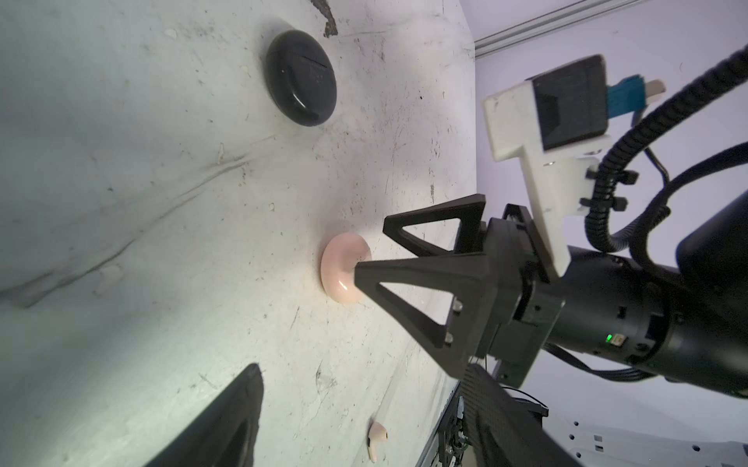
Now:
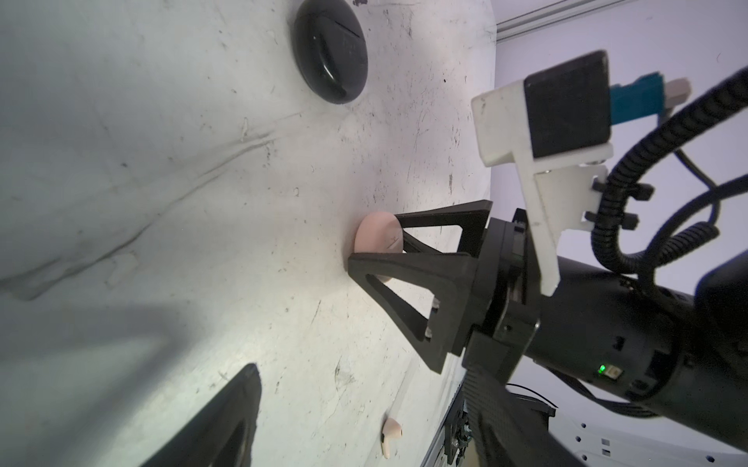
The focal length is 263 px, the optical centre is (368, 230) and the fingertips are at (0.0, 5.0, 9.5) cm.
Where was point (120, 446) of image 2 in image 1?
[104, 441]
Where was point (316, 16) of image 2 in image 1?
[284, 52]
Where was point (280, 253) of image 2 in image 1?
[257, 264]
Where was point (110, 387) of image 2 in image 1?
[97, 385]
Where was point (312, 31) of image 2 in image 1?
[281, 65]
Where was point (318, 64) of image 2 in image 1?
[288, 93]
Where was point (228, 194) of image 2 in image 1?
[206, 211]
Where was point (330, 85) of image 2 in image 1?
[300, 111]
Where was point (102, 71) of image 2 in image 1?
[91, 111]
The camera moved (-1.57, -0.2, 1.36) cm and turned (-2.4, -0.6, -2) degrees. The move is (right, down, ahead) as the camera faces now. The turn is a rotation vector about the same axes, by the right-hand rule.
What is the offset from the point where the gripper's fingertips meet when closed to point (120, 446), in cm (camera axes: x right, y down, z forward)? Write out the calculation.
Same point in image 1: (104, 441)
Lens distortion: small
Corrected for the turn = (104, 441) rotated by (2.4, 0.6, 2) degrees = (111, 413)
Disparity in y = 413 - 446 = -33 px
Pixels from centre = 413 - 230 = 183 px
Depth = (focal length * move down - pixels from centre * move ahead) / disparity = (263 * (-0.2) - 183 * 1.36) / (-33) = (-52.6 - 248.88) / (-33) = -301.48 / (-33) = 9.1 cm
Right of the camera ≈ -8.7 cm
Down from the camera ≈ 7.1 cm
From the fingertips = (right, down, depth) - fingertips = (-8.7, 7.1, 9.1) - (0.0, 5.0, 9.5) = (-8.7, 2.1, -0.4) cm
Would the fingertips close on that exact spot? no
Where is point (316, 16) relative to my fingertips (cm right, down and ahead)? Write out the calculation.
Same point in image 1: (284, 52)
Lens distortion: small
Corrected for the turn = (284, 52) rotated by (2.4, 0.6, 2) degrees = (291, 33)
Disparity in x = 291 - 316 = -25 px
Pixels from centre = 291 - 368 = -77 px
Depth = (focal length * move right - pixels from centre * move ahead) / disparity = (263 * (-1.57) - (-77) * 1.36) / (-25) = (-412.91 - (-104.72)) / (-25) = -308.19 / (-25) = 12.3 cm
Right of the camera ≈ -2.4 cm
Down from the camera ≈ -9.4 cm
From the fingertips = (right, down, depth) - fingertips = (-2.4, -9.4, 12.3) - (0.0, 5.0, 9.5) = (-2.4, -14.4, 2.8) cm
Would the fingertips close on that exact spot? no
